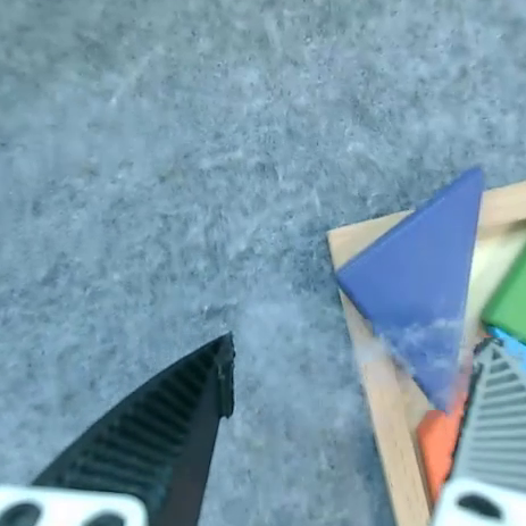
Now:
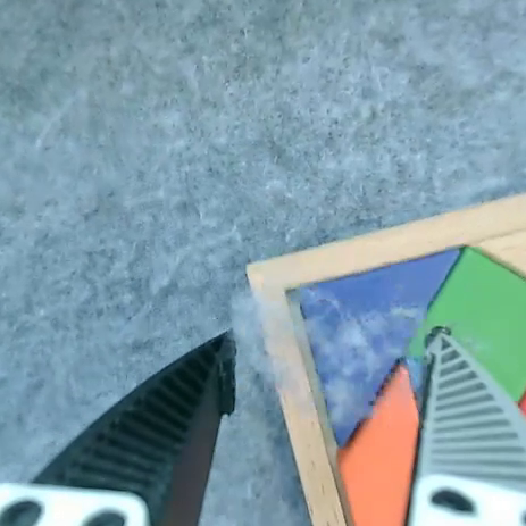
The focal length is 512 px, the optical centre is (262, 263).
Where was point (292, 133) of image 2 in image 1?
[376, 92]
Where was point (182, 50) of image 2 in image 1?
[263, 2]
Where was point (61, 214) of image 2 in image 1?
[136, 176]
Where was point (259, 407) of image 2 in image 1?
[336, 377]
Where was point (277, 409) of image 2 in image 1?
[355, 379]
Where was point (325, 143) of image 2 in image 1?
[410, 103]
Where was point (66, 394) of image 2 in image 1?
[140, 360]
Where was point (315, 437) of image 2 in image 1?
[396, 409]
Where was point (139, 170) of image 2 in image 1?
[216, 131]
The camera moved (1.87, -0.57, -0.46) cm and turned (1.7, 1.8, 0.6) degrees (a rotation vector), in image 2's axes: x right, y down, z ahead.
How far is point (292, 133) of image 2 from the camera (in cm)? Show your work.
Match in image 1: (376, 92)
Lens distortion: small
With the camera's turn undone = (376, 92) rotated by (-1.7, -1.8, -0.6) degrees = (357, 109)
Parallax in x = 357 - 292 = 65 px
Pixels from centre = 357 - 262 = 95 px
Depth = (focal length · move right - pixels from centre · move ahead) / parallax = (512 · 1.87 - 95 · (-0.46)) / 65 = (957.44 - (-43.7)) / 65 = 1001.14 / 65 = 15.4 cm
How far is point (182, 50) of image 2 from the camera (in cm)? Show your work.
Match in image 1: (263, 2)
Lens distortion: small
With the camera's turn undone = (263, 2) rotated by (-1.7, -1.8, -0.6) degrees = (244, 21)
Parallax in x = 244 - 182 = 62 px
Pixels from centre = 244 - 262 = -18 px
Depth = (focal length · move right - pixels from centre · move ahead) / parallax = (512 · 1.87 - (-18) · (-0.46)) / 62 = (957.44 - 8.28) / 62 = 949.16 / 62 = 15.3 cm
